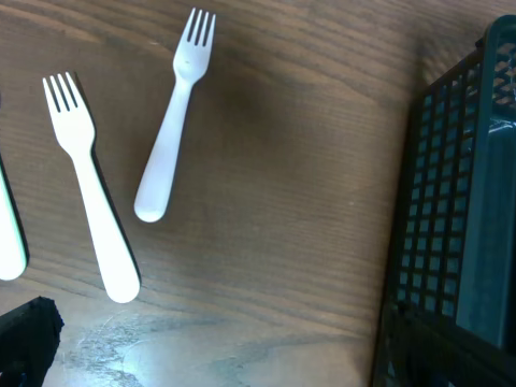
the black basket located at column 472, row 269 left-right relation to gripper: right
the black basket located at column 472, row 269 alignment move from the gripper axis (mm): right by 137, down by 46
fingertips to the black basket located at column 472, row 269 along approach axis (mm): 79
